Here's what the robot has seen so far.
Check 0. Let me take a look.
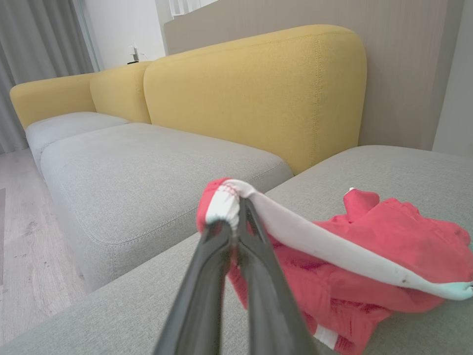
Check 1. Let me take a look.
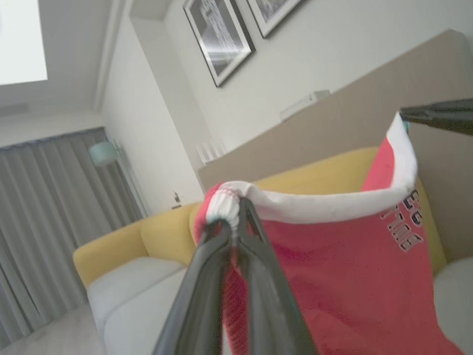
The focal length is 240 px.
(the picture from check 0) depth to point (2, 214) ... 129.1cm
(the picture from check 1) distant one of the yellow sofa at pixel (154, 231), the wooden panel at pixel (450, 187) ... The yellow sofa
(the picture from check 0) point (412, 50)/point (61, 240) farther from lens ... Point (61, 240)
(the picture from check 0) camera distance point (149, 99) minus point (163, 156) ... 69.3cm
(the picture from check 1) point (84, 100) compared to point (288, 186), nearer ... Point (288, 186)
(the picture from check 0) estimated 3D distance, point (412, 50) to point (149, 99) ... 125.7cm
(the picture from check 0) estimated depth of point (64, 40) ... 280.5cm
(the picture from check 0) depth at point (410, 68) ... 72.4cm
